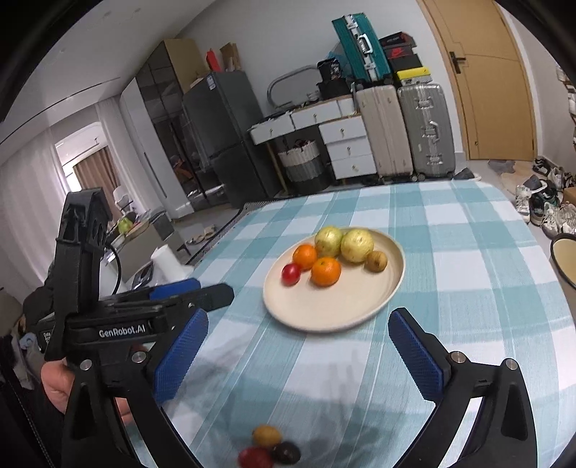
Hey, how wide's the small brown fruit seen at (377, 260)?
I'd estimate 3.3 cm.
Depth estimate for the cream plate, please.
Depth: 29.2 cm.
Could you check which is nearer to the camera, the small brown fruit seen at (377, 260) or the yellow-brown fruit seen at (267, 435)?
The yellow-brown fruit, by the look of it.
